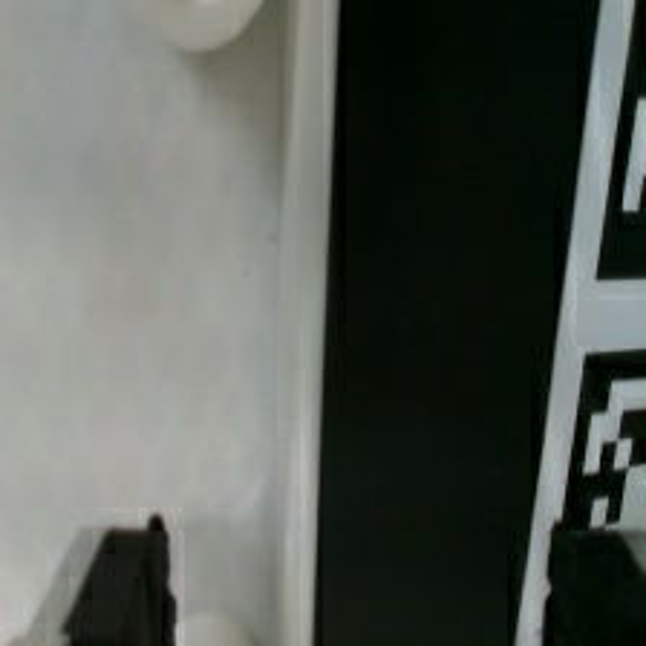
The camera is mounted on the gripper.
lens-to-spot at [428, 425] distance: 14 cm
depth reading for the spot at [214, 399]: 12 cm
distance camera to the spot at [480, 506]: 15 cm
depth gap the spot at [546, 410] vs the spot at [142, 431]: 3 cm
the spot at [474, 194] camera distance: 13 cm
